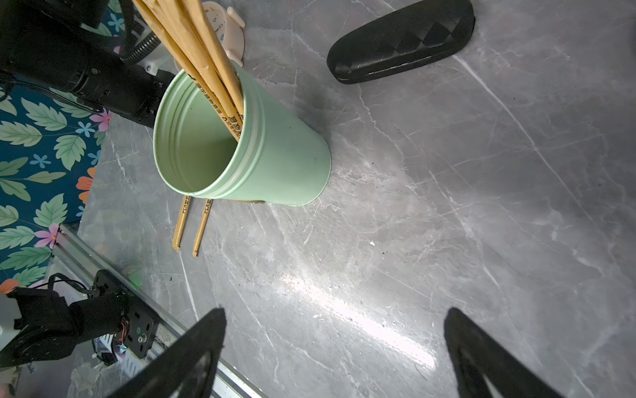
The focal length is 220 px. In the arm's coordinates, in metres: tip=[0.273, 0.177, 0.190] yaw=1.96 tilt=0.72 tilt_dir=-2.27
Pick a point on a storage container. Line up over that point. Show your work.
Storage container: pixel (275, 148)
Spot straight below the gripper: (386, 266)
Offset right in the image: about -0.071 m
Offset up in the image: about 0.099 m
Image right, in the arm's axes = (cos(yaw), sin(yaw)) = (cos(1.96), sin(1.96)) = (-0.379, 0.925)
Image up, in the arm's axes = (-sin(yaw), cos(yaw)) = (-0.925, -0.379)
Move = offset right * image right + offset up * image up = -0.071 * (-0.379, 0.925) + 0.099 * (-0.925, -0.379) = (-0.065, -0.103) m
Goal = tip + move = (0.273, 0.177) + (-0.065, -0.103) = (0.208, 0.074) m
Length of the move = sqrt((-0.065)^2 + (-0.103)^2) = 0.122 m
Lined up before moving (within 0.02 m)? 0.122 >= 0.02, so no
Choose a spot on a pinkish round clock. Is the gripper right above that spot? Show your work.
Pinkish round clock: pixel (230, 33)
Spot straight below the gripper: (386, 266)
Offset right in the image: about -0.222 m
Offset up in the image: about 0.320 m
Image right, in the arm's axes = (cos(yaw), sin(yaw)) = (cos(1.96), sin(1.96)) = (-0.379, 0.925)
Image up, in the arm's axes = (-sin(yaw), cos(yaw)) = (-0.925, -0.379)
Move = offset right * image right + offset up * image up = -0.222 * (-0.379, 0.925) + 0.320 * (-0.925, -0.379) = (-0.212, -0.327) m
Goal = tip + move = (0.273, 0.177) + (-0.212, -0.327) = (0.061, -0.150) m
Length of the move = sqrt((-0.212)^2 + (-0.327)^2) = 0.390 m
Lined up (within 0.02 m)? 0.390 >= 0.02, so no
